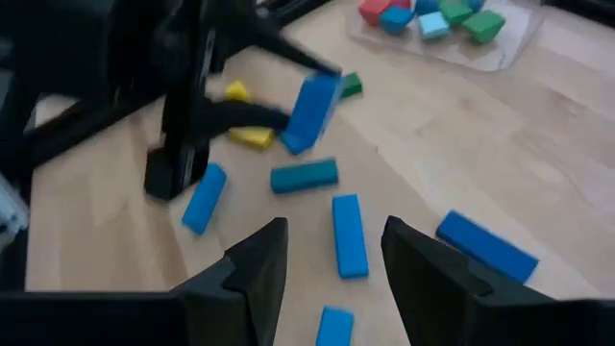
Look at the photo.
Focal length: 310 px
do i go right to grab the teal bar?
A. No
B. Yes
A. No
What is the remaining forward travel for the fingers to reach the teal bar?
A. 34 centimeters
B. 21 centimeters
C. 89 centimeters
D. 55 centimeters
B. 21 centimeters
